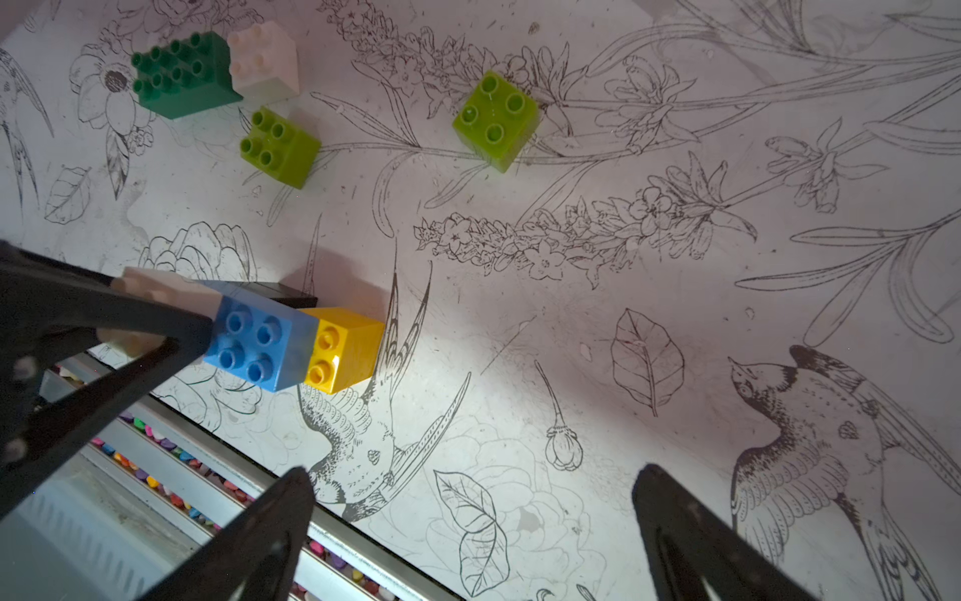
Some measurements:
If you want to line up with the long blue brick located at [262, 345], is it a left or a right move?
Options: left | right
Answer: left
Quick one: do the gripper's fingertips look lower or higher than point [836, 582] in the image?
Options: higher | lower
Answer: higher
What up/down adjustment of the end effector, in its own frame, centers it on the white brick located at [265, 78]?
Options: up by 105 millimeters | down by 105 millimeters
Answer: up by 105 millimeters
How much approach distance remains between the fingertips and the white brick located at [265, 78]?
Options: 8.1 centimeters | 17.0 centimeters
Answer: 17.0 centimeters
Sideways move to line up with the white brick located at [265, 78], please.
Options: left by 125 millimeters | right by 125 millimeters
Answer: left by 125 millimeters
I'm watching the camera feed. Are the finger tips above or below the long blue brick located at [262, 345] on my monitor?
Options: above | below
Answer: below
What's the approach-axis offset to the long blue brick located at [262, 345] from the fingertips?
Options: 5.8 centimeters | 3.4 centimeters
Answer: 5.8 centimeters
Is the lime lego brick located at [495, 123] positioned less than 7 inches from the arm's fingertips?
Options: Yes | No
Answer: Yes
